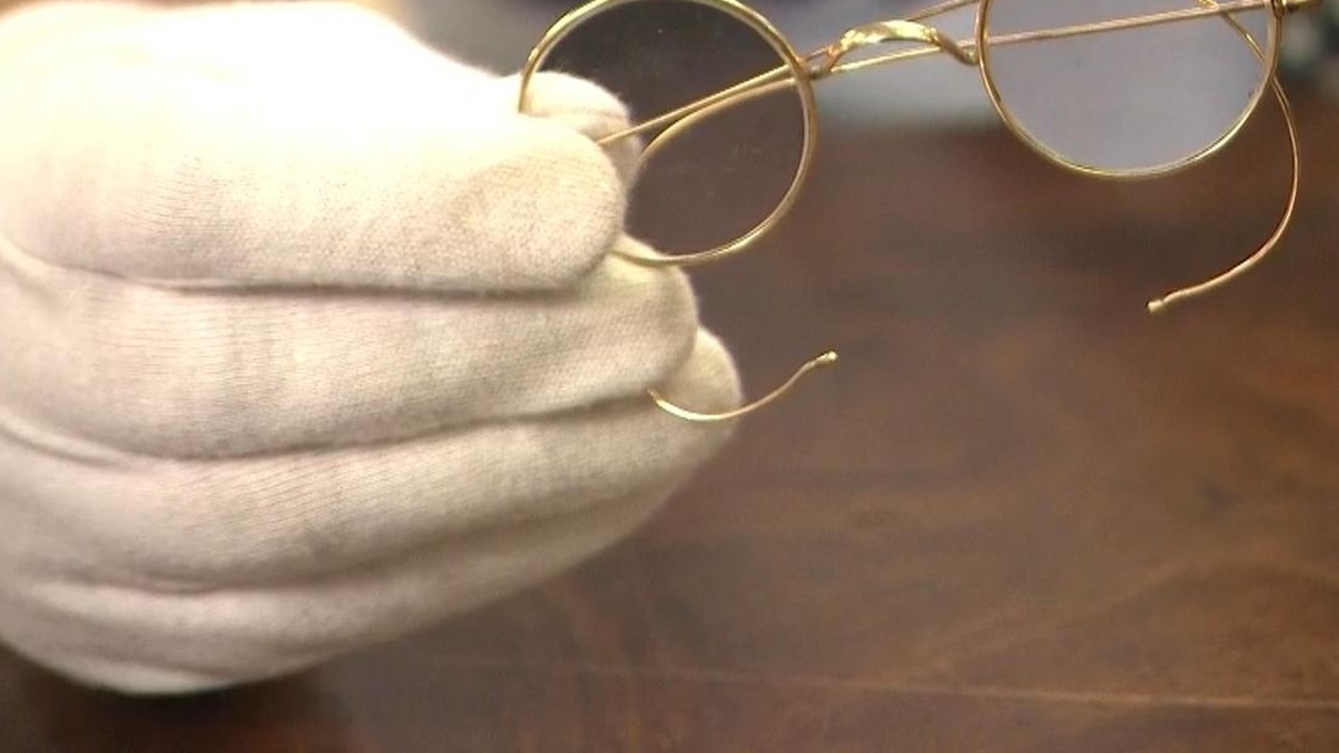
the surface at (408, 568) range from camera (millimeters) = 347
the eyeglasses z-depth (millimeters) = 401
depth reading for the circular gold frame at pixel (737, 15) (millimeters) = 353
